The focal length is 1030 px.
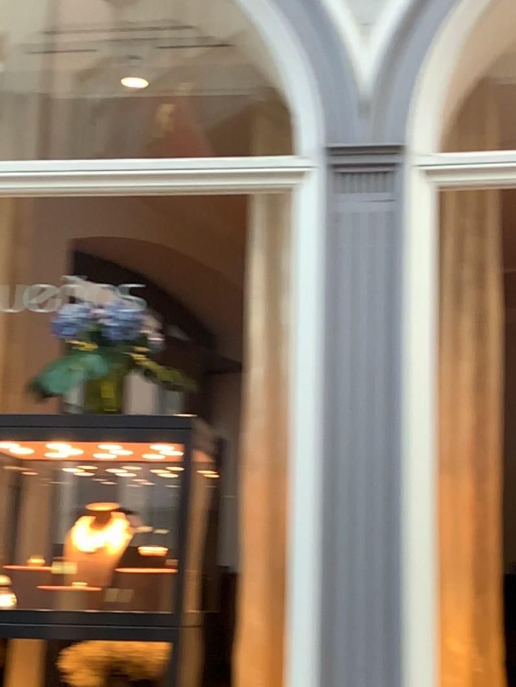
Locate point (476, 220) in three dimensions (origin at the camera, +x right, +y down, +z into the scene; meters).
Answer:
(0.73, -0.42, 3.44)

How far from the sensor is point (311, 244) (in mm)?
3439

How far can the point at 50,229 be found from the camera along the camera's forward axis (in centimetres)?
474

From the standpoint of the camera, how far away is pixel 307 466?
326 centimetres

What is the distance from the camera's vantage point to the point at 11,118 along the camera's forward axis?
4576 millimetres

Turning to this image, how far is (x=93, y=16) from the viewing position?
167 inches

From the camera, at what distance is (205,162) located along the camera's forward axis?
12.0 ft

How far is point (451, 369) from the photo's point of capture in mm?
3320

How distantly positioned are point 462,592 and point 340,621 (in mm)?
393

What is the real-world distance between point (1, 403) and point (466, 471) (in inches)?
83.5

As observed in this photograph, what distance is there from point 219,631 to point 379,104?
2.19 metres

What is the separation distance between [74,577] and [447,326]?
170 centimetres

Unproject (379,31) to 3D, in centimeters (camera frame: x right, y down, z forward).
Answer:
(43, -109, 362)

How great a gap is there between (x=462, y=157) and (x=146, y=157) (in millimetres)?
1775

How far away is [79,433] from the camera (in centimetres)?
384

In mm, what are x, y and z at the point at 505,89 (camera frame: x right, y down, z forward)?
(1092, -1122, 4528)

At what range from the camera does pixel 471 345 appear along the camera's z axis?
3.32 metres
